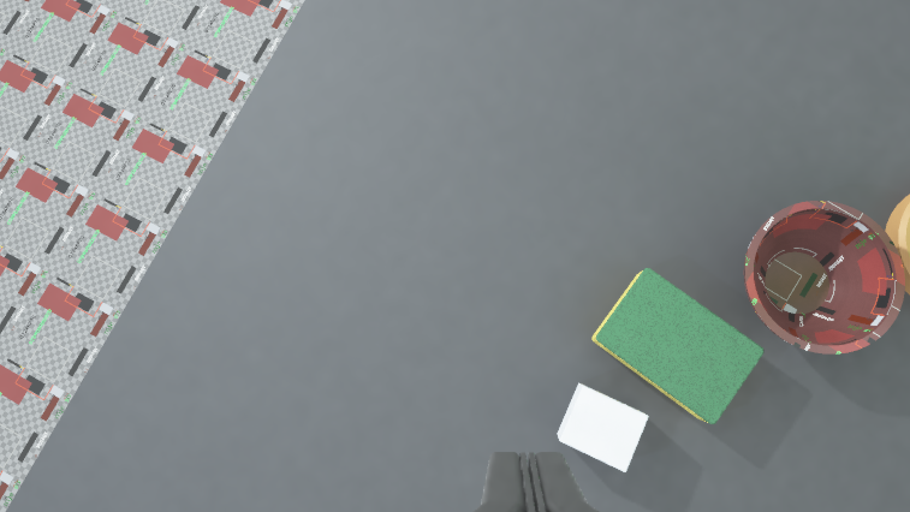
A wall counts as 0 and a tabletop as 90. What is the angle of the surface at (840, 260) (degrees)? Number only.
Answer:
35
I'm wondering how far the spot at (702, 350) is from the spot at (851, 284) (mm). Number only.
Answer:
112
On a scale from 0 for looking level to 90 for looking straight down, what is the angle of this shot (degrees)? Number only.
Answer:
79
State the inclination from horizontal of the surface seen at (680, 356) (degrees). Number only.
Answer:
0
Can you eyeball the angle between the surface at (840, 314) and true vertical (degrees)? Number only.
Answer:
34
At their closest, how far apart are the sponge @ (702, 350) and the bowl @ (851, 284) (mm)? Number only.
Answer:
11
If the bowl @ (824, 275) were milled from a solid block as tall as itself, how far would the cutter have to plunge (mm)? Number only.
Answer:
40
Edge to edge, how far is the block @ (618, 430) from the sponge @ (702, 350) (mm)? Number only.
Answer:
19
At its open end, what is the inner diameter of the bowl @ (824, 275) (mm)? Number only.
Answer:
85
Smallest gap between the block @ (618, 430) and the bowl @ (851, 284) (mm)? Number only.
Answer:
90
